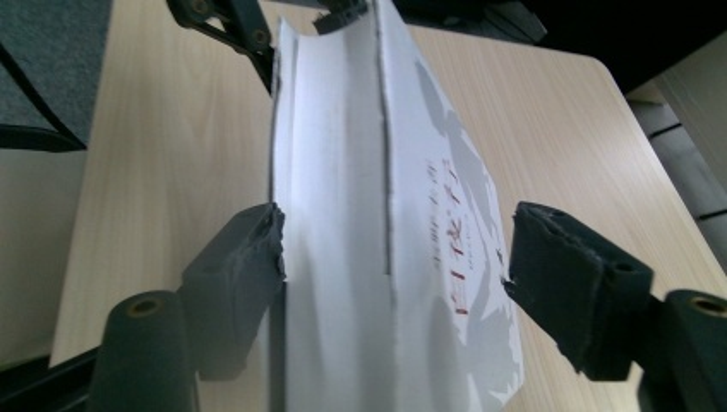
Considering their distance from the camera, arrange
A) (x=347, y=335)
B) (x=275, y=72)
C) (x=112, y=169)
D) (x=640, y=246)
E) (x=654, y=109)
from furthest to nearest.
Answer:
1. (x=654, y=109)
2. (x=640, y=246)
3. (x=112, y=169)
4. (x=275, y=72)
5. (x=347, y=335)

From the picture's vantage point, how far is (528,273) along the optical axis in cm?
9.0

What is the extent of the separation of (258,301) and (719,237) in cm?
182.0

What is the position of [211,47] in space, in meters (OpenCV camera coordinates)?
(-0.133, -0.139, 0.327)

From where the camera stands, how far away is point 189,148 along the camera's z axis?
28.0cm

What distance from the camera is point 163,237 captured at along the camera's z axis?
247 millimetres

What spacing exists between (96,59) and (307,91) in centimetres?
122.8

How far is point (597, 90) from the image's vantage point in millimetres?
485

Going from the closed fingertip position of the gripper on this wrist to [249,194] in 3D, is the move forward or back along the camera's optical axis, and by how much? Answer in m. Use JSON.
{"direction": "forward", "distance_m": 0.167}

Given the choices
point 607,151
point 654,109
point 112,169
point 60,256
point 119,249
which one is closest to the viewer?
point 119,249

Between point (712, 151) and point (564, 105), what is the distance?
1191 mm

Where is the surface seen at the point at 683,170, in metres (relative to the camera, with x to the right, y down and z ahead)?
(1.272, -0.138, 1.467)

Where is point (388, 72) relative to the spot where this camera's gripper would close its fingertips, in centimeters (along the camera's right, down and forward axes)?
(0.0, -5.1, 1.2)

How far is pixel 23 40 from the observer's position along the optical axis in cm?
100.1

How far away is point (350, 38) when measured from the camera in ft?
0.437

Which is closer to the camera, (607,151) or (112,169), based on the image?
(112,169)

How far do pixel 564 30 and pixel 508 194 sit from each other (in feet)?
3.739

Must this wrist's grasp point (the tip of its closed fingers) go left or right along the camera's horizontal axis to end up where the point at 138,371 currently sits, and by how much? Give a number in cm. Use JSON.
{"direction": "left", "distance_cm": 4.0}

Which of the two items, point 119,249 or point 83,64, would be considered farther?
point 83,64

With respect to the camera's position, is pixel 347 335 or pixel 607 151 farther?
pixel 607 151

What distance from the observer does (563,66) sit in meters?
0.483

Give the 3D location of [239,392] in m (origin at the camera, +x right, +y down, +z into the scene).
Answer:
(-0.074, 0.111, 0.221)

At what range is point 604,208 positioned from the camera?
1.270 ft

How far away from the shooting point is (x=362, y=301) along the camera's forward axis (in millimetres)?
109

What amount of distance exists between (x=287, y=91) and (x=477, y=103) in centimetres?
31.8

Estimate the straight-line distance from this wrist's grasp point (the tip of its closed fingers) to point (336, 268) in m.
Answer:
0.021

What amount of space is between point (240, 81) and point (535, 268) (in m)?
0.301
